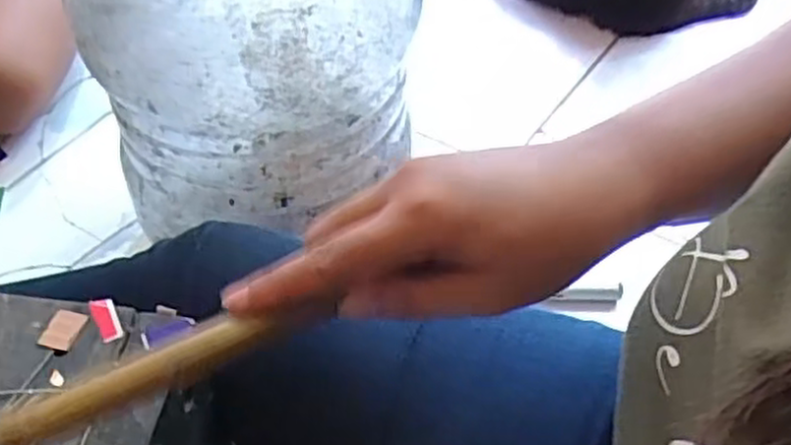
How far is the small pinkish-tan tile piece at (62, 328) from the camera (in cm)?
39.8
